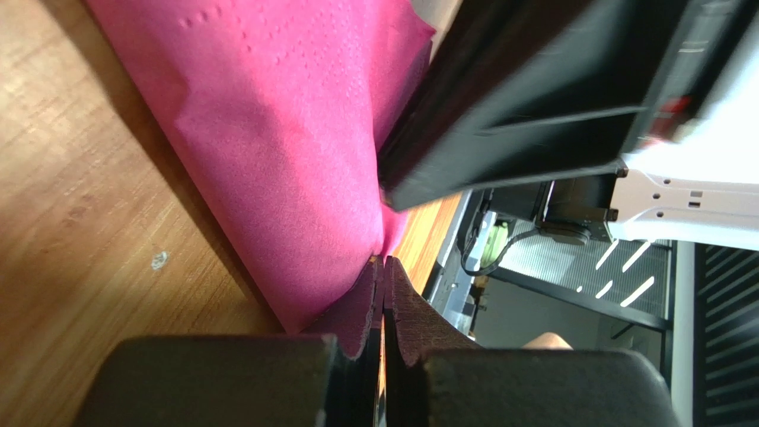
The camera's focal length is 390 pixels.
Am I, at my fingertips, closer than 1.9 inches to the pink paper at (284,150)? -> No
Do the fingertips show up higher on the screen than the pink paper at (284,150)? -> No
